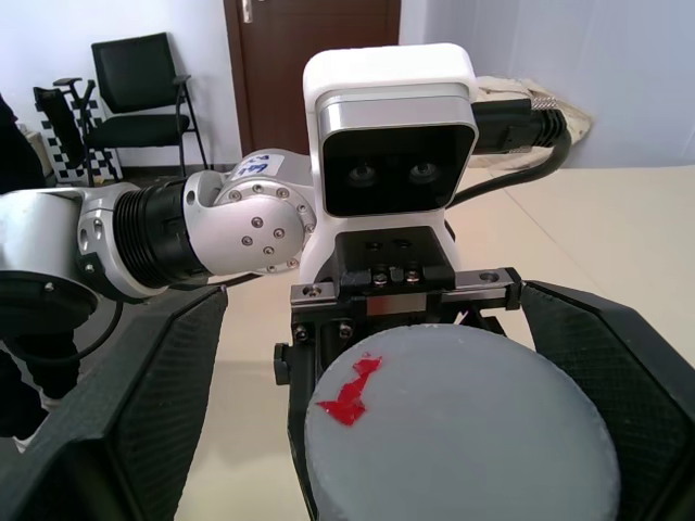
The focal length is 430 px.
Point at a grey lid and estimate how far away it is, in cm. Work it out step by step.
Pixel: (474, 431)
Edges: (306, 422), (603, 422)
Span in the image = 603 − 306 = 297 px
True span ≈ 4.7 cm
Distance = focal length × true span ÷ span in the image = 430 × 4.7 ÷ 297 = 6.8 cm
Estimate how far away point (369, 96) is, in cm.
11.0
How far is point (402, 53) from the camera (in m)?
0.116
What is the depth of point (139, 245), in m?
0.222
